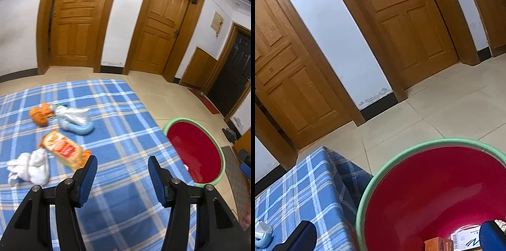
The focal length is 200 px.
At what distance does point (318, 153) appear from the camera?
0.48 meters

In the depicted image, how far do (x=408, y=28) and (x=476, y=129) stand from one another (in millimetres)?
1301

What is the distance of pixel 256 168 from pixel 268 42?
1.31 meters

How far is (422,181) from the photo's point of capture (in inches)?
14.04

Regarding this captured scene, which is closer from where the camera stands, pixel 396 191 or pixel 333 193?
pixel 333 193

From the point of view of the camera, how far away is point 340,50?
1626 mm

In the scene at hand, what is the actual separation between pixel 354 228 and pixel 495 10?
2315 mm

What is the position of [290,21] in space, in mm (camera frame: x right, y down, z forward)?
(-756, -910, 1421)

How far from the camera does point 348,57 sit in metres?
1.66

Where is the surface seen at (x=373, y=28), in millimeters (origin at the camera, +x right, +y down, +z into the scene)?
(-80, -927, 1774)

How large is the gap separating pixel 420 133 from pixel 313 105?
3.979 feet

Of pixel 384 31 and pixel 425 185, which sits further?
pixel 384 31

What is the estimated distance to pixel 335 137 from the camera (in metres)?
1.99

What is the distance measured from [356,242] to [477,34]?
215.5 cm

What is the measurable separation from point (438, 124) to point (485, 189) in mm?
1041

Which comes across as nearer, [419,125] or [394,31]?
[419,125]

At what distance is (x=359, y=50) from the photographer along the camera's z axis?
1.66m

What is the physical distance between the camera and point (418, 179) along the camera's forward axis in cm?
35.5

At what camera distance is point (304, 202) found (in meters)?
0.34

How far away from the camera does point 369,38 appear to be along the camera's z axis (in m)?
1.64

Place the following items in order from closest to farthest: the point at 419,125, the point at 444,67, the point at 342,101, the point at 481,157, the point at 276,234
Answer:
the point at 481,157 → the point at 276,234 → the point at 419,125 → the point at 342,101 → the point at 444,67

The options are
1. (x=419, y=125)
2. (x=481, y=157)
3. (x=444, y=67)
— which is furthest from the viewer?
(x=444, y=67)

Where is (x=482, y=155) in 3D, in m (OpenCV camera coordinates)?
(0.151, 0.040, 0.270)
